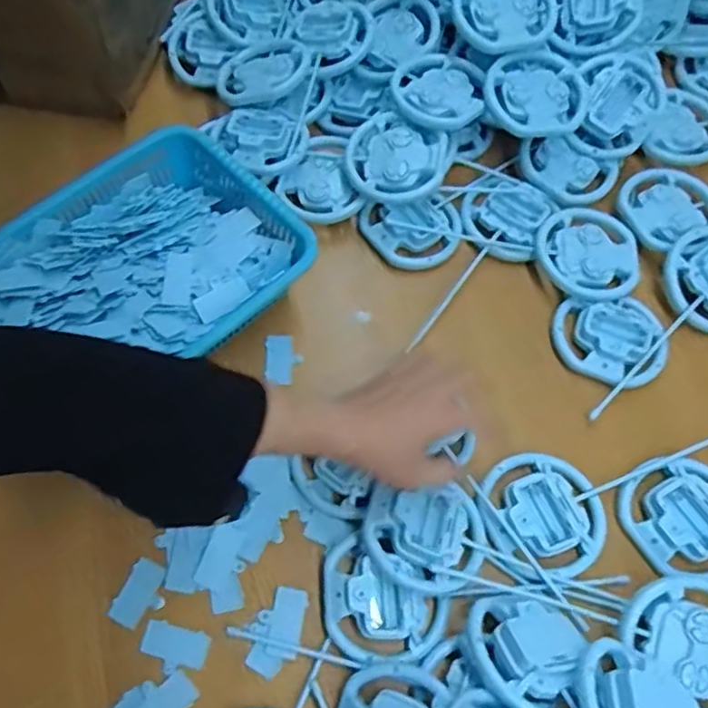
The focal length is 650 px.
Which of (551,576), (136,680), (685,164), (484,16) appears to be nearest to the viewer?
(136,680)

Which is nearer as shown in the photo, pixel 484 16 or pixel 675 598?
pixel 675 598

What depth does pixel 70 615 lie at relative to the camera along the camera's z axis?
514 millimetres

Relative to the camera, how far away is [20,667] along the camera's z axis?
49.6 centimetres

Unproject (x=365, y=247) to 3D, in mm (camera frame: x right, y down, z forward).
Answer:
(11, -115, 713)

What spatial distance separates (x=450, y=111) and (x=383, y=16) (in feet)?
0.54

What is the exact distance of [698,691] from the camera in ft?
1.68

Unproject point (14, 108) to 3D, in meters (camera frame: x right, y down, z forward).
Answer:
(-0.399, -0.289, 0.726)

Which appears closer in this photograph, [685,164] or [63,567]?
[63,567]

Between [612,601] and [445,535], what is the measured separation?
0.481 feet

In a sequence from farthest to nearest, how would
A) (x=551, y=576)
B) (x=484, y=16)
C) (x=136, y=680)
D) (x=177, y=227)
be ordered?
(x=484, y=16), (x=177, y=227), (x=551, y=576), (x=136, y=680)

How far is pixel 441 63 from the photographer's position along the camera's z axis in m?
0.72

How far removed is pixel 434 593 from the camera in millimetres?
521

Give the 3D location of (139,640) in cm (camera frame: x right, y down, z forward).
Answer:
(-17.3, 23.0, 50.3)

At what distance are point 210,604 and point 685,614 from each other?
37.1 centimetres

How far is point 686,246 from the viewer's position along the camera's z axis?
0.69 m

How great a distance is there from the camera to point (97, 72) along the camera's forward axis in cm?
71.6

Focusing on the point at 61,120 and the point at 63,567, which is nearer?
the point at 63,567

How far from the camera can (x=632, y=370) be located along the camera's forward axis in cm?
63.8

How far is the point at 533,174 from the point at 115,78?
1.597 feet

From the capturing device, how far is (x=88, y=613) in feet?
1.69

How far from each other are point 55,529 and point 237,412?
0.25 m

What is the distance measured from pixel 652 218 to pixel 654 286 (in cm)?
8.6
